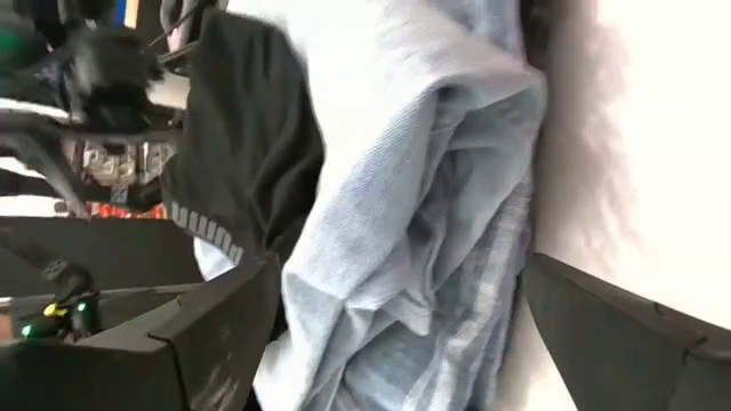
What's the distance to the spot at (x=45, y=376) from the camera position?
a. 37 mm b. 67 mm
a.
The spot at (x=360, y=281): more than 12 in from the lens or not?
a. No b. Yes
a.
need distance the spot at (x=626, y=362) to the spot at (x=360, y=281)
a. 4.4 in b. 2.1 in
a.
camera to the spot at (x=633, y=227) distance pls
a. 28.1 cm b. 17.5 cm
b.
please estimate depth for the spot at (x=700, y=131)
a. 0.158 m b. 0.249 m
a.
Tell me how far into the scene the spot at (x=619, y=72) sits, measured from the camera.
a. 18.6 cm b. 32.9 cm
a.
